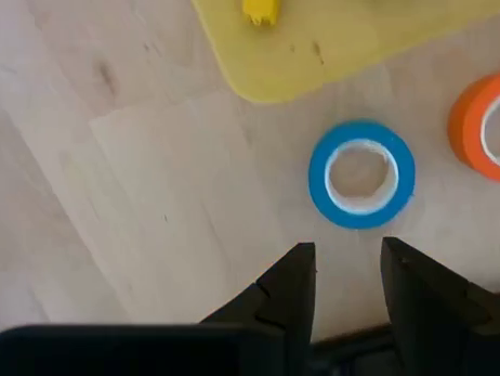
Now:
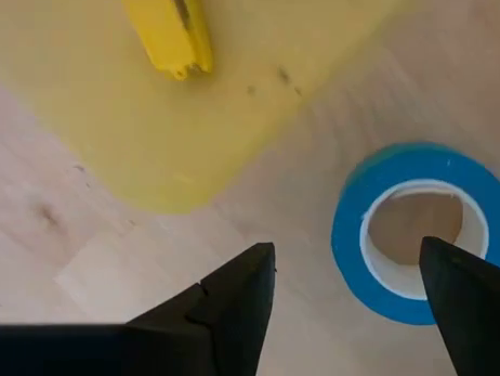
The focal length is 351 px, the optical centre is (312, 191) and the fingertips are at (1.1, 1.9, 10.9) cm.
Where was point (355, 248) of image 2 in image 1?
[324, 171]
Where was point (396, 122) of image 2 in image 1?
[372, 106]
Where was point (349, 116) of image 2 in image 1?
[345, 90]
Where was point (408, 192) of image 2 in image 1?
[364, 146]
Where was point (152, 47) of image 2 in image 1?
out of view
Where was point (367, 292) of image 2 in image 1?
[323, 202]
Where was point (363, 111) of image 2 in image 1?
[355, 91]
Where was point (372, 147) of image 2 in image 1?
[352, 115]
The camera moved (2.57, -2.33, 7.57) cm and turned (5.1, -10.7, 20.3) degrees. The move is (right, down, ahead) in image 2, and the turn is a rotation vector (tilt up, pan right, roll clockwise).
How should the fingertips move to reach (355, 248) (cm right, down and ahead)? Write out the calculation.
Same point in image 1: (324, 171)
Lens distortion: small
Without the rotation = (324, 171) rotated by (-5.1, 10.7, -20.3) degrees = (387, 187)
Parallax in y = 187 - 248 = -61 px
Pixels from centre = 187 - 191 = -4 px
Depth = (focal length * move down - pixels from centre * move ahead) / parallax = (351 * (-2.33) - (-4) * 7.57) / (-61) = (-817.83 - (-30.28)) / (-61) = -787.55 / (-61) = 12.9 cm
Right of the camera = (x - centre x) * depth / focal length = (355 - 312) * 12.9 / 351 = 1.6 cm
Down from the camera = (y - centre y) * depth / focal length = (248 - 191) * 12.9 / 351 = 2.1 cm
Offset = (right, down, depth) - fingertips = (1.6, 2.1, 12.9) - (1.1, 1.9, 10.9) = (0.5, 0.2, 2.0) cm
Would the fingertips close on that exact spot? no
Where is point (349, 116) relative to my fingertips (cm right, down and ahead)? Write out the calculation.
Same point in image 1: (345, 90)
Lens distortion: small
Without the rotation = (345, 90) rotated by (-5.1, 10.7, -20.3) degrees = (378, 104)
Parallax in x = 378 - 349 = 29 px
Pixels from centre = 378 - 312 = 66 px
Depth = (focal length * move right - pixels from centre * move ahead) / parallax = (351 * 2.57 - 66 * 7.57) / 29 = (902.07 - 499.62) / 29 = 402.45 / 29 = 13.9 cm
Right of the camera = (x - centre x) * depth / focal length = (349 - 312) * 13.9 / 351 = 1.5 cm
Down from the camera = (y - centre y) * depth / focal length = (116 - 191) * 13.9 / 351 = -3.0 cm
Offset = (right, down, depth) - fingertips = (1.5, -3.0, 13.9) - (1.1, 1.9, 10.9) = (0.4, -4.9, 3.0) cm
Would the fingertips close on that exact spot? no
